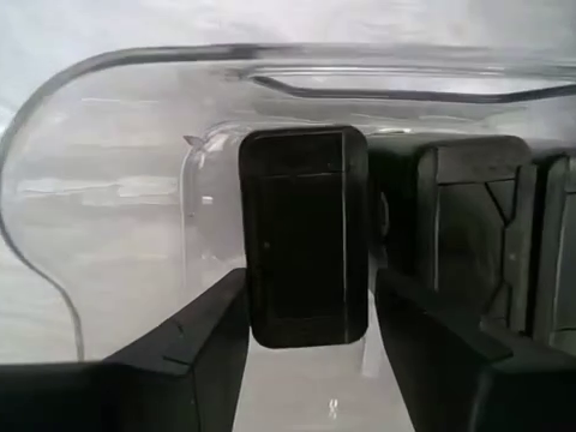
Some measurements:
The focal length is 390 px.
Which is the closer of the two, the spot at pixel x=409, y=297 or the spot at pixel x=497, y=155? The spot at pixel x=409, y=297.
I'd like to know which is nearer the camera: the spot at pixel x=220, y=180 or the spot at pixel x=489, y=181. The spot at pixel x=489, y=181.
From this vantage point, how far off is the small black box at x=303, y=234? Measure in cm. 10 centimetres.
What is the true 3D distance from the small black box at x=303, y=234 to the spot at pixel x=489, y=181? Measure in cm. 6 centimetres.
What's the camera's distance to the spot at pixel x=480, y=79? Measure in cm. 17 centimetres.
In this image, which is closer: the spot at pixel x=511, y=88 or the spot at pixel x=276, y=311? The spot at pixel x=276, y=311.
